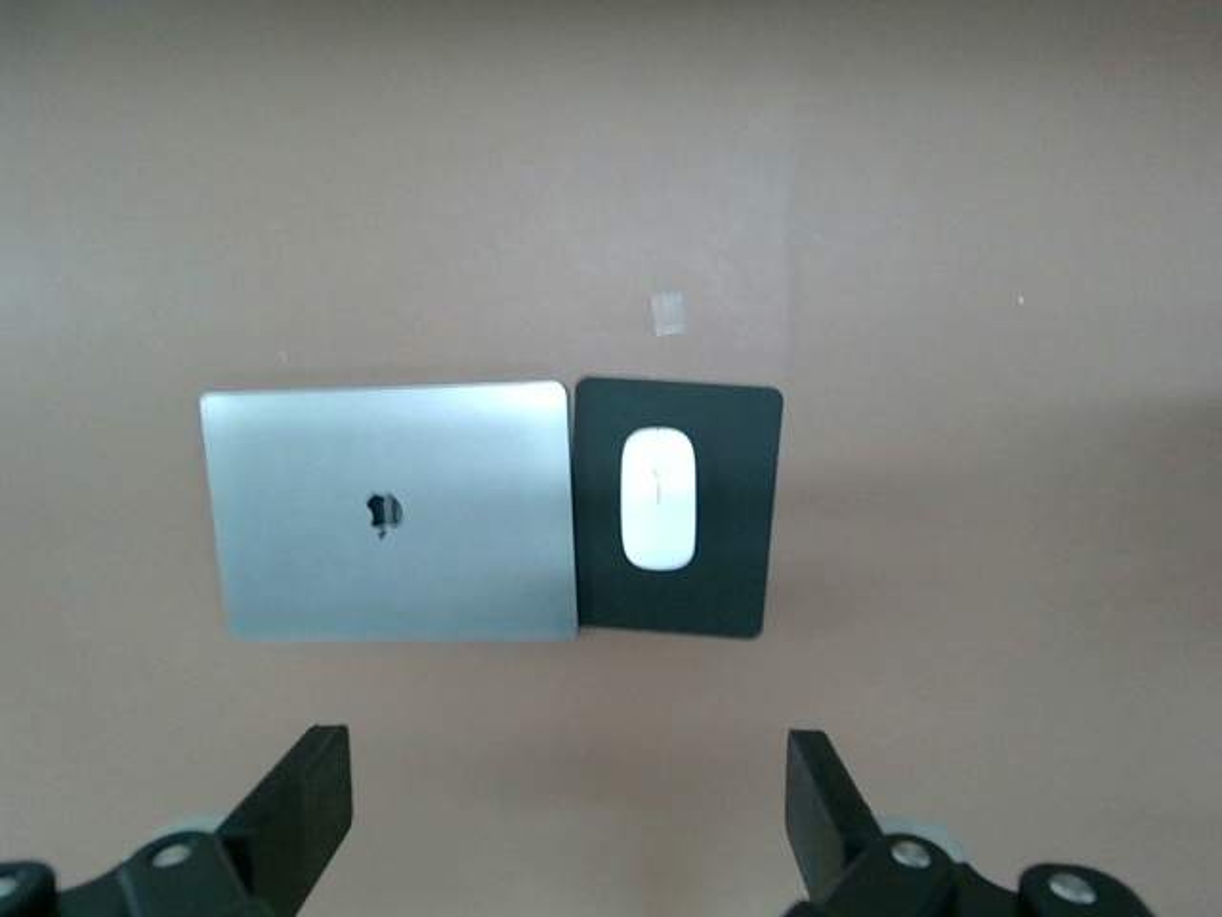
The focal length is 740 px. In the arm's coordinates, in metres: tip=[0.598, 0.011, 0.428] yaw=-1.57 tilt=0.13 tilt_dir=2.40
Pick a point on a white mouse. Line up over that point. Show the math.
White mouse: pixel (659, 457)
Where the gripper would land: (650, 446)
Gap right in the image ~ 0.007 m
Gap up in the image ~ -0.008 m
Image right, in the arm's axes = (cos(yaw), sin(yaw)) = (cos(-1.57), sin(-1.57)) = (0.001, -1.000)
Image up, in the arm's axes = (-sin(yaw), cos(yaw)) = (1.000, 0.001)
Move = gap right * image right + gap up * image up = 0.007 * (0.001, -1.000) + (-0.008) * (1.000, 0.001) = (-0.008, -0.007) m
New position = tip + move = (0.598, 0.011) + (-0.008, -0.007) = (0.590, 0.004) m
Length of the move = sqrt((-0.008)**2 + (-0.007)**2) = 0.011 m
Already lined up (within 0.02 m)? 0.011 < 0.02, so yes
